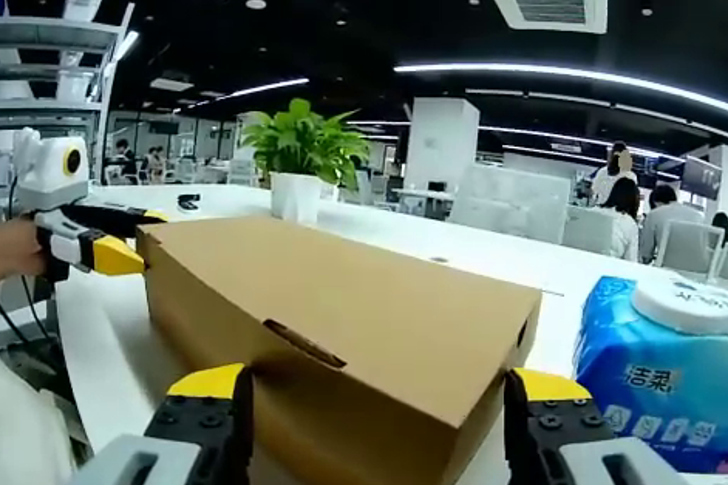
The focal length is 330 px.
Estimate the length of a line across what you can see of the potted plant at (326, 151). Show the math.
Real size: about 28.7 cm
Endpoints: (267, 175), (362, 137)
Size in pixels = sqrt((362 - 267)^2 + (175 - 137)^2) = 102 px
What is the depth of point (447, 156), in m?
5.59
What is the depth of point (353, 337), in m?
0.12
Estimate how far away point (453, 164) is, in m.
5.58
